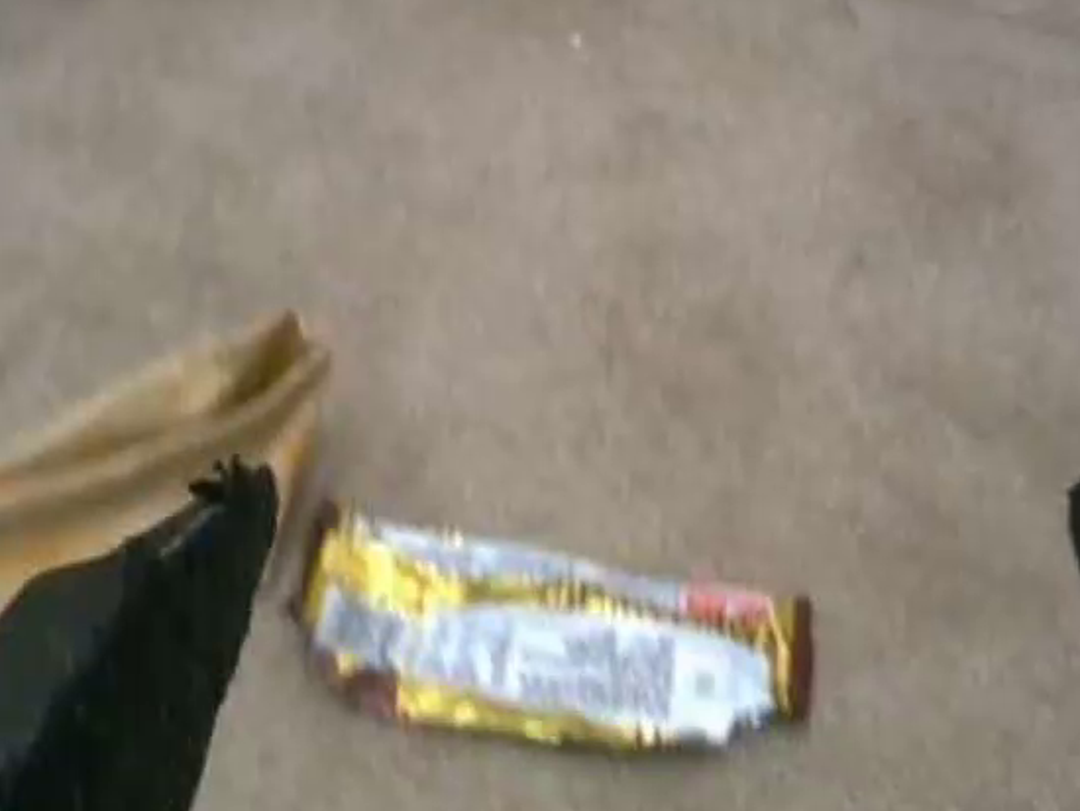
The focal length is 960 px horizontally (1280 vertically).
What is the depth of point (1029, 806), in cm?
34.8
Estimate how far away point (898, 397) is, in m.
0.48
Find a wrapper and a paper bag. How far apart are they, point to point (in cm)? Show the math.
Wrapper: pixel (556, 660), depth ~ 37.7 cm
Paper bag: pixel (67, 474), depth ~ 38.4 cm
Offset across the image ~ 20.4 cm
Depth offset = 38.4 - 37.7 = 0.7 cm
Straight-line distance = sqrt(offset across the image**2 + depth offset**2) = sqrt(20.4**2 + 0.7**2) = 20.4 cm
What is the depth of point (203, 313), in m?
0.53
